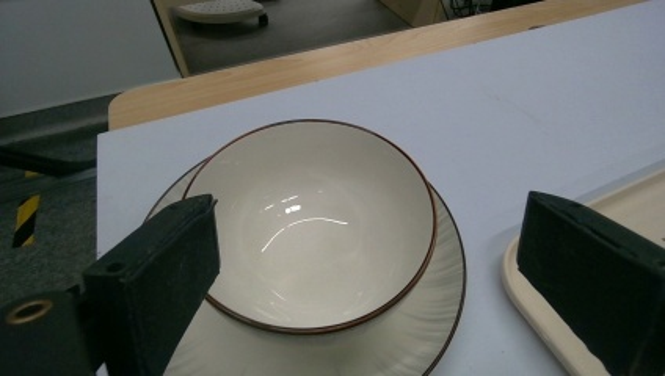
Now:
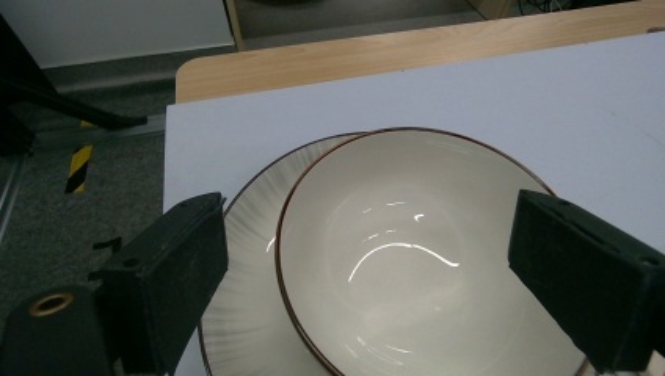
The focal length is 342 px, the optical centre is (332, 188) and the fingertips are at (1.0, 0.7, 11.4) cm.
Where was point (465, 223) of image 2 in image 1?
[362, 197]
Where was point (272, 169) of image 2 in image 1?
[190, 173]
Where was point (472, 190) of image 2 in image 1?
[365, 169]
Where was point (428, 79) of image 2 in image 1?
[339, 85]
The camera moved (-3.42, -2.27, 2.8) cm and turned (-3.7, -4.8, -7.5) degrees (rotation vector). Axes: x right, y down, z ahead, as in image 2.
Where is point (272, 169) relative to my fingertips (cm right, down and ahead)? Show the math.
Match in image 1: (190, 173)
Lens distortion: small
Corrected for the turn = (190, 173) rotated by (3.7, 4.8, 7.5) degrees = (226, 135)
Parallax in x = 226 - 272 = -46 px
Pixels from centre = 226 - 332 = -106 px
Depth = (focal length × move right - pixels from centre × move ahead) / parallax = (342 × (-3.42) - (-106) × 2.8) / (-46) = (-1169.64 - (-296.8)) / (-46) = -872.84 / (-46) = 19.0 cm
Right of the camera = (x - centre x) × depth / focal length = (272 - 332) × 19.0 / 342 = -3.3 cm
Down from the camera = (y - centre y) × depth / focal length = (169 - 188) × 19.0 / 342 = -1.1 cm
Offset = (right, down, depth) - fingertips = (-3.3, -1.1, 19.0) - (1.0, 0.7, 11.4) = (-4.3, -1.8, 7.6) cm
Between the fingers? no
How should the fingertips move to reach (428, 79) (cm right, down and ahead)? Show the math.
Match in image 1: (339, 85)
Lens distortion: small
Corrected for the turn = (339, 85) rotated by (3.7, 4.8, 7.5) degrees = (383, 63)
Parallax in x = 383 - 428 = -45 px
Pixels from centre = 383 - 332 = 51 px
Depth = (focal length × move right - pixels from centre × move ahead) / parallax = (342 × (-3.42) - 51 × 2.8) / (-45) = (-1169.64 - 142.8) / (-45) = -1312.44 / (-45) = 29.2 cm
Right of the camera = (x - centre x) × depth / focal length = (428 - 332) × 29.2 / 342 = 8.2 cm
Down from the camera = (y - centre y) × depth / focal length = (79 - 188) × 29.2 / 342 = -9.3 cm
Offset = (right, down, depth) - fingertips = (8.2, -9.3, 29.2) - (1.0, 0.7, 11.4) = (7.2, -10.0, 17.8) cm
Between the fingers? no
